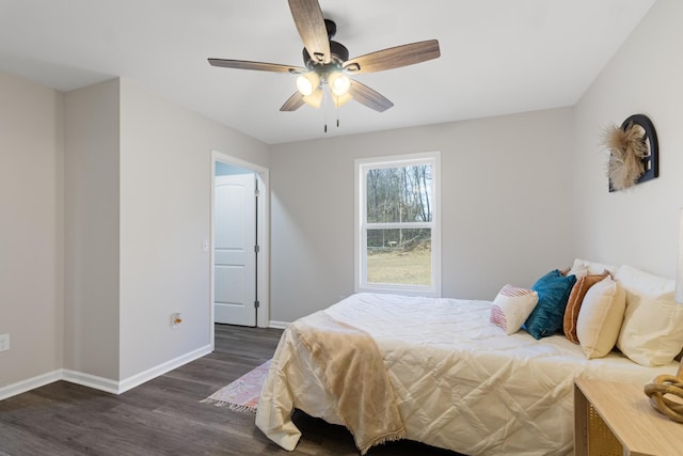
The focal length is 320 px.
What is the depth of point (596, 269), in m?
2.25
